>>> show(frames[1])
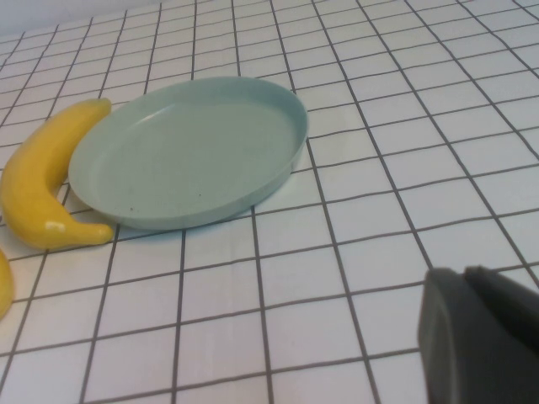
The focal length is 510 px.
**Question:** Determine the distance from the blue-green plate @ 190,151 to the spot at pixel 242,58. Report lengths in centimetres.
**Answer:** 17.8

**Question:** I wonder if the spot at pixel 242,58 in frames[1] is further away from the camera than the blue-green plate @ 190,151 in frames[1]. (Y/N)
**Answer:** Y

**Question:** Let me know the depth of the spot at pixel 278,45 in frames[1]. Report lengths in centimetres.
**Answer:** 56.2

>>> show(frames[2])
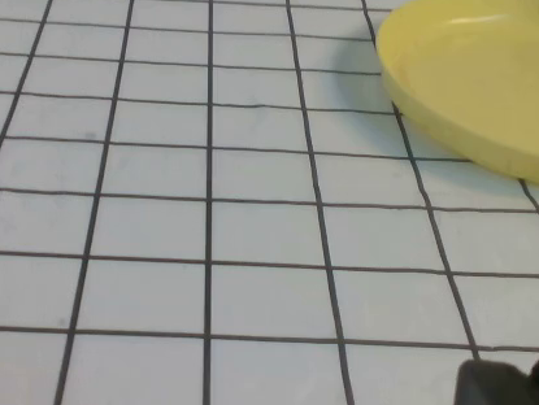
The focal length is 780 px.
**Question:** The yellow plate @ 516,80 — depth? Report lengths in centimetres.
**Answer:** 43.5

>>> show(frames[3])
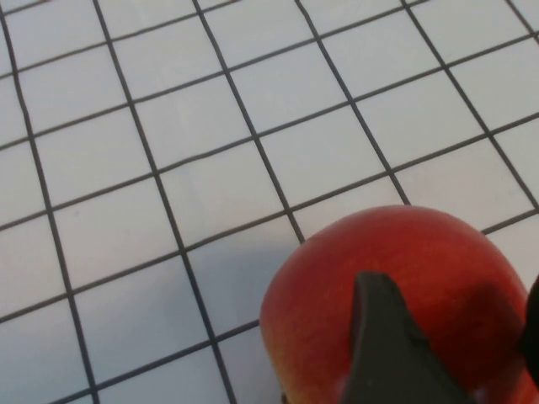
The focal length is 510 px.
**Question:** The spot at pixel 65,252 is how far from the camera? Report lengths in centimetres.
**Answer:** 21.9

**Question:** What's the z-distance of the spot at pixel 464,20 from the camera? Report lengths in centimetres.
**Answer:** 24.2

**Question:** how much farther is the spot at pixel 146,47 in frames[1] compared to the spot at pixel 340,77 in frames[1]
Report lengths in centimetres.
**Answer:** 13.7

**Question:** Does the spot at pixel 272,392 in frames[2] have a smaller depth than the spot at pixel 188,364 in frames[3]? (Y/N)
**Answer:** N

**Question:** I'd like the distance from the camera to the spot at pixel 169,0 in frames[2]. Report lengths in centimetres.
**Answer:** 48.7

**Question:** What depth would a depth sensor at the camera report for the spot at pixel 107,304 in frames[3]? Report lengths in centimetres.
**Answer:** 20.9

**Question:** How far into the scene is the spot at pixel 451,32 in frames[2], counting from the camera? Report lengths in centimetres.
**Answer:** 46.8

